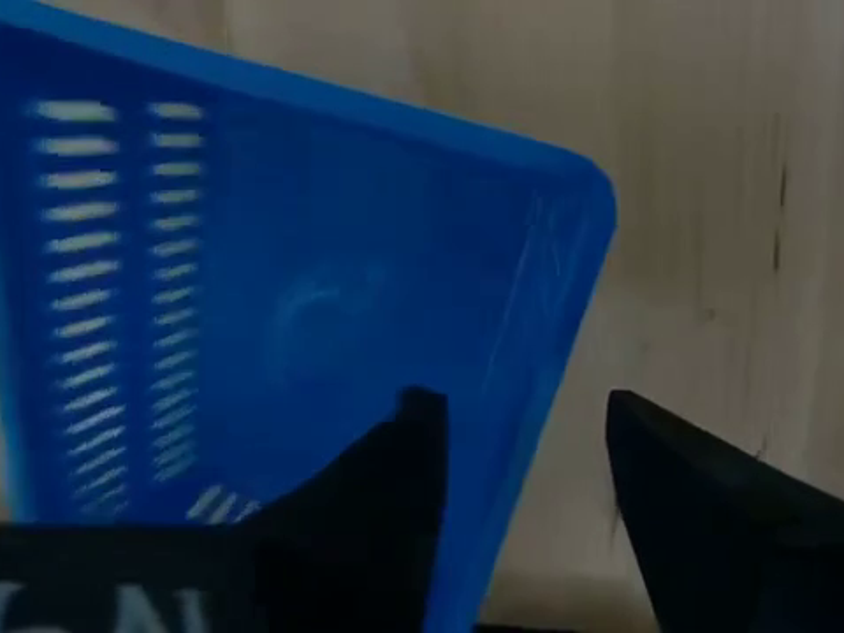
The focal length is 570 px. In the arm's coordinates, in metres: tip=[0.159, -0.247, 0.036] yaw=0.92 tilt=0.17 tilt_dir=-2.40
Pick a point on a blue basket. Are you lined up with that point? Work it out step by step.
Blue basket: pixel (278, 247)
Spot straight below the gripper: (540, 400)
Offset right in the picture ≈ -0.081 m
Offset up in the picture ≈ 0.021 m
Picture right, in the arm's axes = (cos(yaw), sin(yaw)) = (cos(0.92), sin(0.92)) = (0.606, 0.796)
Picture up, in the arm's axes = (-sin(yaw), cos(yaw)) = (-0.796, 0.606)
Move = offset right · picture right + offset up · picture up = -0.081 · (0.606, 0.796) + 0.021 · (-0.796, 0.606) = (-0.066, -0.052) m
Goal = tip + move = (0.159, -0.247) + (-0.066, -0.052) = (0.093, -0.299) m
Length of the move = √((-0.066)² + (-0.052)²) = 0.084 m
Lined up (within 0.02 m)? 0.084 ≥ 0.02, so no
